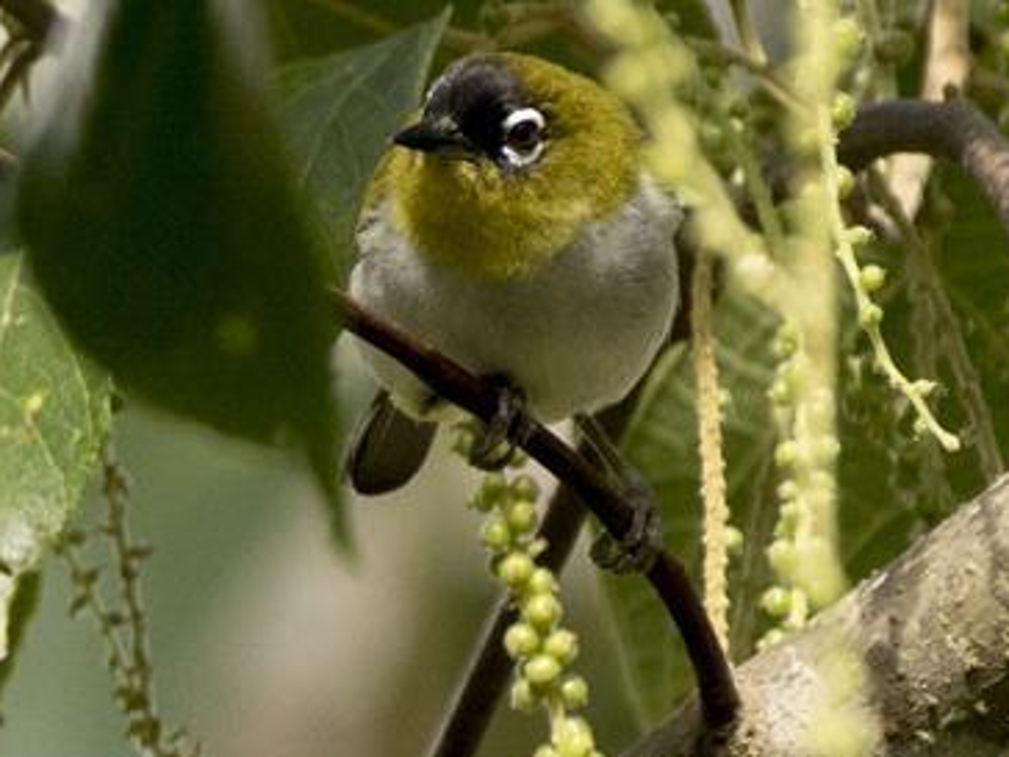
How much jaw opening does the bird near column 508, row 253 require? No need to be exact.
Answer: 2 inches
